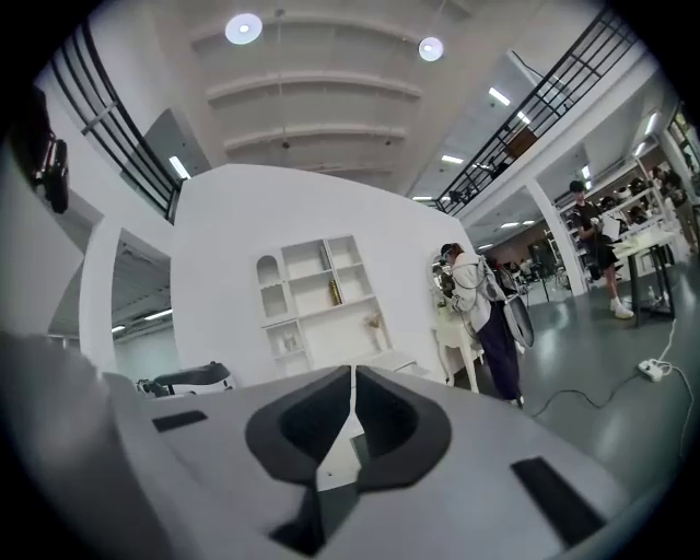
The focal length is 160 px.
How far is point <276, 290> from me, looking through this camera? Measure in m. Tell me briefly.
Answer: The camera is 1.3 meters from point <276, 290>.
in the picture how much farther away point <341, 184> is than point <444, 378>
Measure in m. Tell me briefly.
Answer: Point <341, 184> is farther by 0.5 meters.
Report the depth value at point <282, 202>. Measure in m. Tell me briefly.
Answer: Close to 1.8 meters.
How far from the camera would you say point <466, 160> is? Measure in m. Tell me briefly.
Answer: Estimated at 4.1 meters.
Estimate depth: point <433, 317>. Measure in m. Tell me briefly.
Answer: Looks like 1.8 meters.
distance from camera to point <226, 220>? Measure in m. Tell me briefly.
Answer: 1.6 meters.
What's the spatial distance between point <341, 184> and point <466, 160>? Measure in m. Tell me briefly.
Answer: Looks like 5.2 meters.
